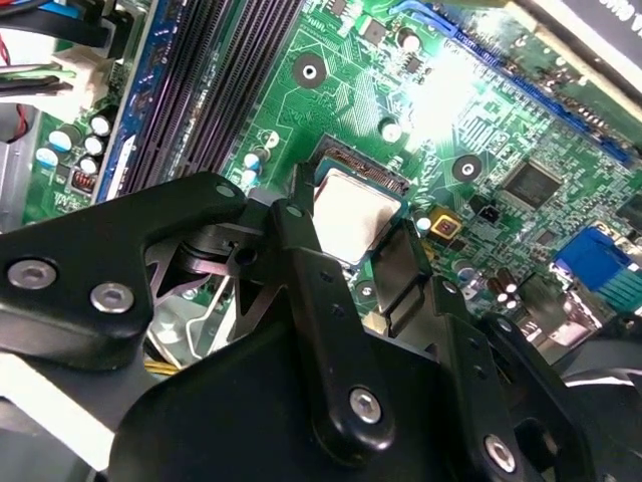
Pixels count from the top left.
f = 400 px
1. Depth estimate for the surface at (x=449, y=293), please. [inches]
4.7 in
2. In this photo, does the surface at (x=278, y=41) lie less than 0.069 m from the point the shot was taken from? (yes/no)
no
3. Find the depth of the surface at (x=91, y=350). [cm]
6.0 cm
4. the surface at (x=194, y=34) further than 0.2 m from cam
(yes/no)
no
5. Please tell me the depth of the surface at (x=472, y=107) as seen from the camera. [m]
0.151 m
